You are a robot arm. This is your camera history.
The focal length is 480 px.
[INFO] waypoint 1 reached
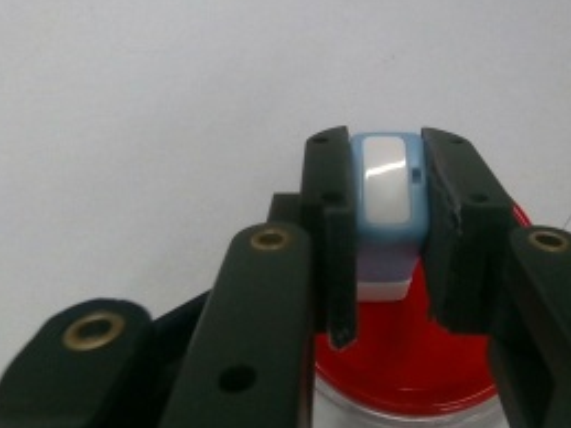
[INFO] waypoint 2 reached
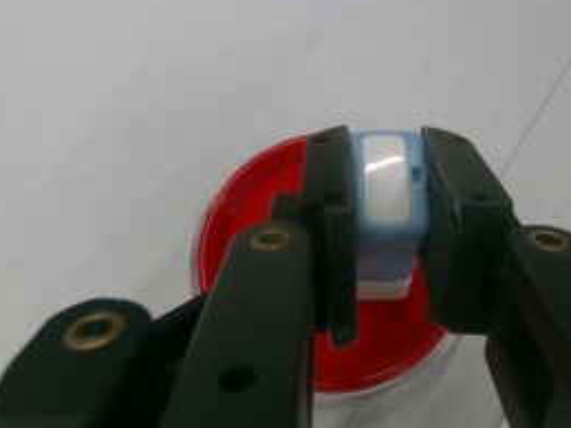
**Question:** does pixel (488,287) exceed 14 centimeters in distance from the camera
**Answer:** Nope.

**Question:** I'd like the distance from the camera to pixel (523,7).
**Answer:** Roughly 17.9 centimeters.

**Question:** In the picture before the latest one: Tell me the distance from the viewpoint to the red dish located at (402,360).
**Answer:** Roughly 12.0 centimeters.

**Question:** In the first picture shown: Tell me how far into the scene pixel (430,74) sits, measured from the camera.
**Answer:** Roughly 17.6 centimeters.

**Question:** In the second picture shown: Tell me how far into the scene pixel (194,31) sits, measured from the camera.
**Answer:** Roughly 19.1 centimeters.

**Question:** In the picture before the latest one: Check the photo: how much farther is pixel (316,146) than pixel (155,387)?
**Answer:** Roughly 3.9 centimeters.

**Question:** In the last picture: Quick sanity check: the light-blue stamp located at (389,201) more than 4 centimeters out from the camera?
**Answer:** Yep.

